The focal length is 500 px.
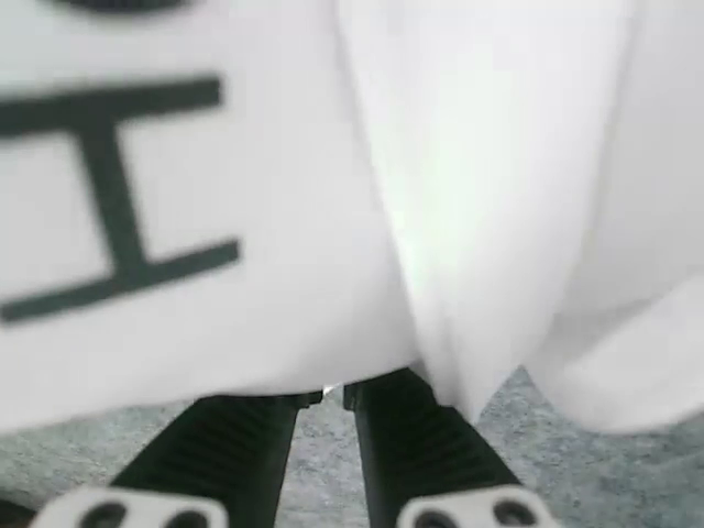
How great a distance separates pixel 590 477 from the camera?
0.16m

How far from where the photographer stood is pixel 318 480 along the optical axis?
0.18 meters

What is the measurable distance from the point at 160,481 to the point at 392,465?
1.49 inches

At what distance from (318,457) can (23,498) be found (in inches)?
6.13

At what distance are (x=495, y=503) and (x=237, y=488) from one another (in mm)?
40

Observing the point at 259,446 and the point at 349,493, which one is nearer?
the point at 259,446

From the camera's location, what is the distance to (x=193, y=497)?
78 millimetres

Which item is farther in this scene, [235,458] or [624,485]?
[624,485]

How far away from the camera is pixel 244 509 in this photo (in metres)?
0.08

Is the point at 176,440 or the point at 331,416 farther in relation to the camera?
the point at 331,416

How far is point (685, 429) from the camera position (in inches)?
5.29

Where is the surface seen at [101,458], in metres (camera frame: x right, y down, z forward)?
(-0.092, 0.074, 0.187)

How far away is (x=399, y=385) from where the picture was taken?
0.11m

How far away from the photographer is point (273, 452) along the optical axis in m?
0.09

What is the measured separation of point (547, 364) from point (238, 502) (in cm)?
7.6

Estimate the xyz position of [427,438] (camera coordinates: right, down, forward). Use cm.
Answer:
(1.5, 3.3, 9.2)

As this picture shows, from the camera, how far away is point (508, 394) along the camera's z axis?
0.439ft
